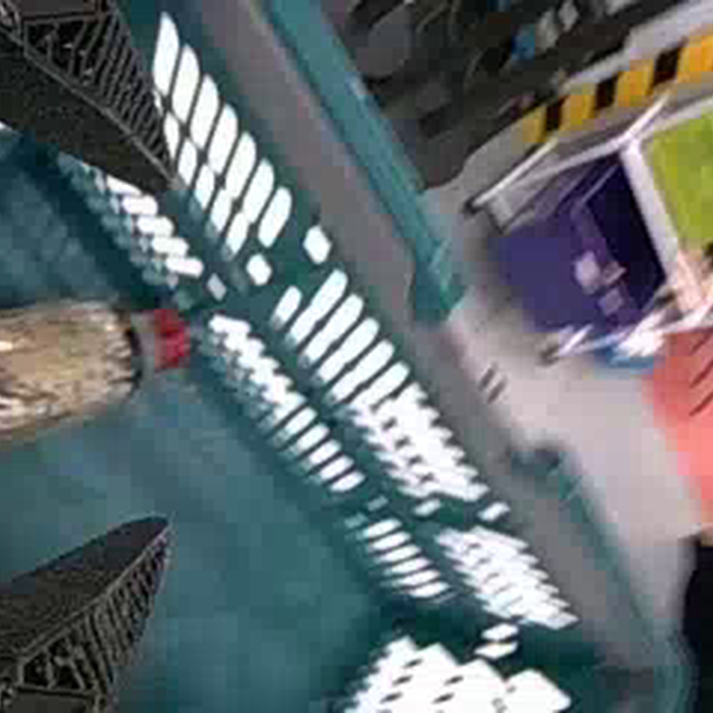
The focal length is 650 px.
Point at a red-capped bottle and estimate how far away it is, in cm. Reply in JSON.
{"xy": [37, 372], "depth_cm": 31.5}
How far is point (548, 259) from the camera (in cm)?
175.5
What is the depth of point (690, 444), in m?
2.965
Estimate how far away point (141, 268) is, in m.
0.406
